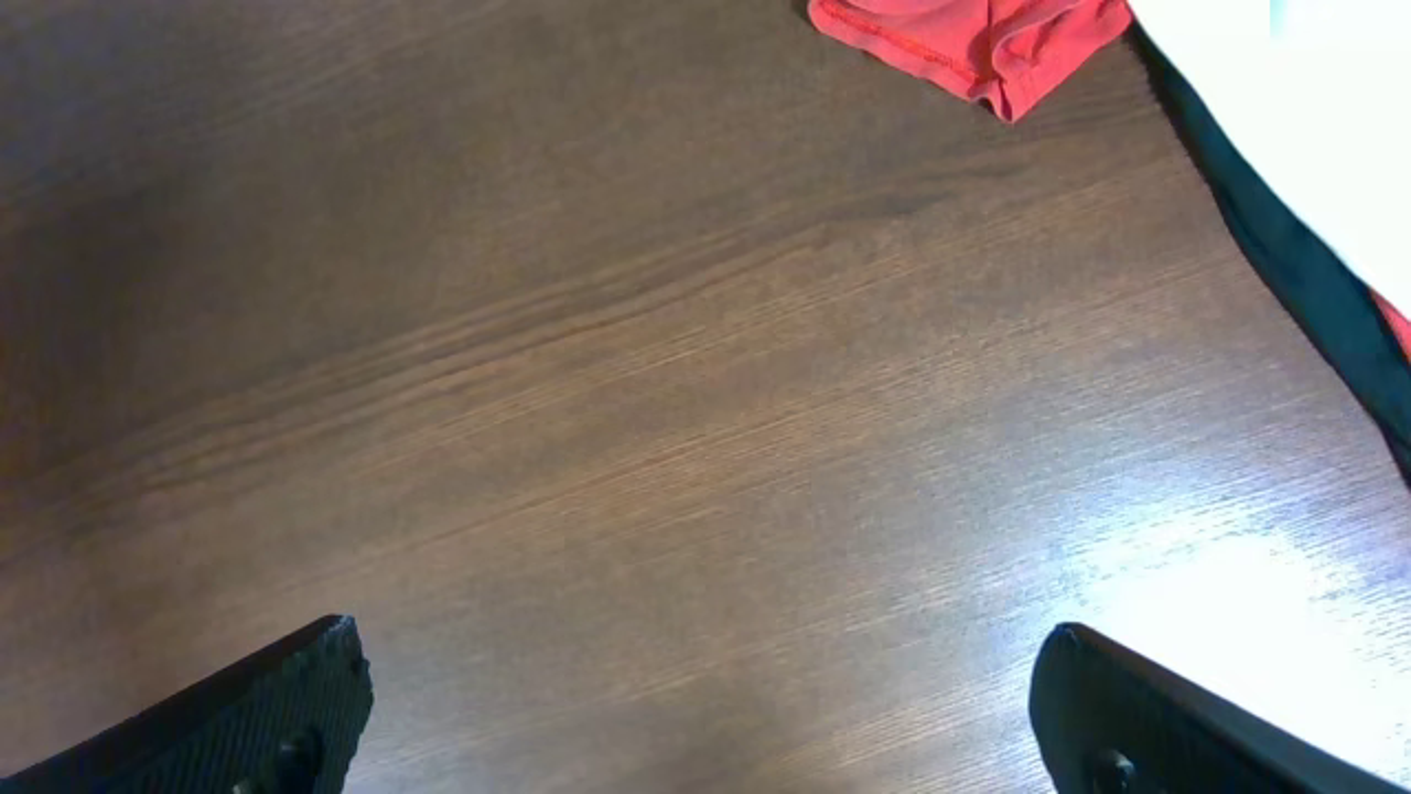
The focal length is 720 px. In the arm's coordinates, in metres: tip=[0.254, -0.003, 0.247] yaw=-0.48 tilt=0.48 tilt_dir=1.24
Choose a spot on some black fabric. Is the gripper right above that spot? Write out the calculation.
Black fabric: pixel (1315, 285)
Spot straight below the gripper: (742, 492)
Error right in the picture: about 0.268 m
Error up in the picture: about 0.101 m
Picture right, in the arm's axes = (cos(yaw), sin(yaw)) = (cos(-0.48), sin(-0.48)) = (0.887, -0.462)
Picture up, in the arm's axes = (-sin(yaw), cos(yaw)) = (0.462, 0.887)
Move = error right * picture right + error up * picture up = 0.268 * (0.887, -0.462) + 0.101 * (0.462, 0.887) = (0.284, -0.034) m
Goal = tip + move = (0.254, -0.003) + (0.284, -0.034) = (0.538, -0.037) m
Distance to move = sqrt(0.284^2 + (-0.034)^2) = 0.286 m
Lined up (within 0.02 m)? 0.286 >= 0.02, so no
